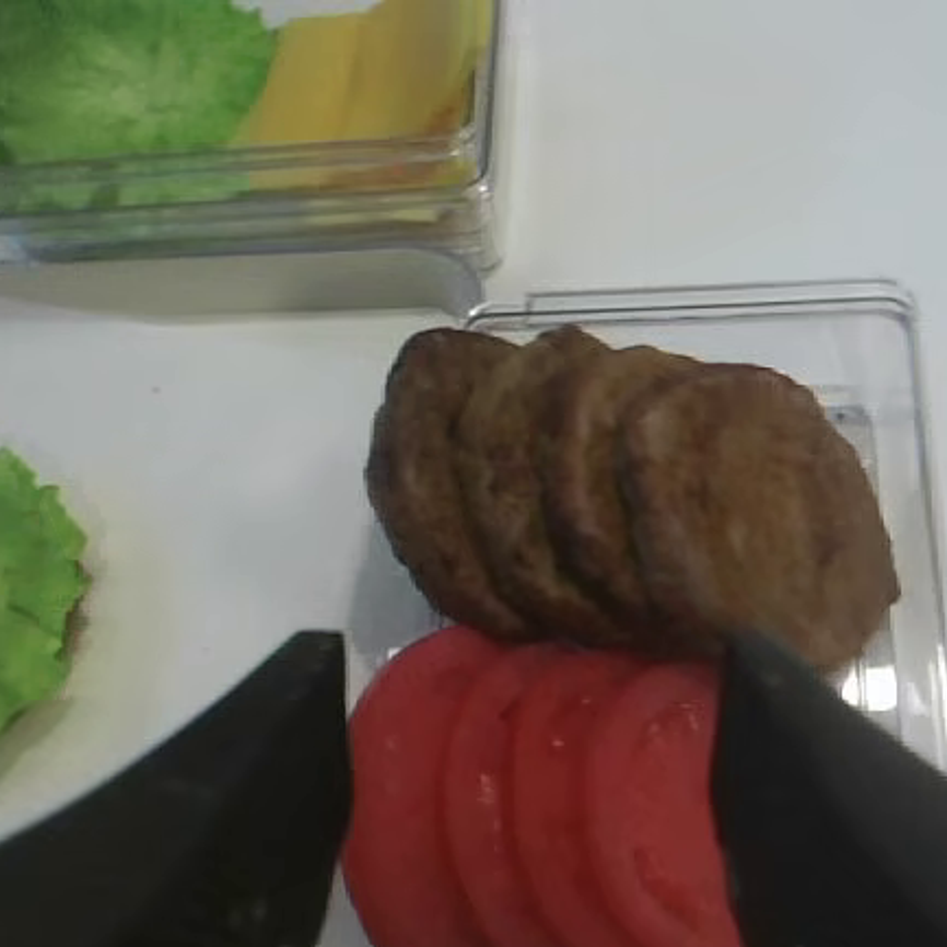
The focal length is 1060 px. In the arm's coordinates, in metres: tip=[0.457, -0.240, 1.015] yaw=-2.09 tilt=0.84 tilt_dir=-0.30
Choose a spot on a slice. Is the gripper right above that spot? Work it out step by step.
Slice: at (405, 891)
Where the gripper would land: (678, 855)
Gap right in the picture ≈ -0.057 m
Gap up in the picture ≈ -0.009 m
Picture right, in the arm's axes = (cos(yaw), sin(yaw)) = (cos(-2.09), sin(-2.09)) = (-0.496, -0.868)
Picture up, in the arm's axes = (-sin(yaw), cos(yaw)) = (0.868, -0.496)
Move = gap right * picture right + gap up * picture up = -0.057 * (-0.496, -0.868) + (-0.009) * (0.868, -0.496) = (0.020, 0.054) m
New position = tip + move = (0.457, -0.240) + (0.020, 0.054) = (0.477, -0.186) m
Length of the move = sqrt(0.020^2 + 0.054^2) = 0.058 m
Lined up (within 0.02 m)? 0.058 >= 0.02, so no
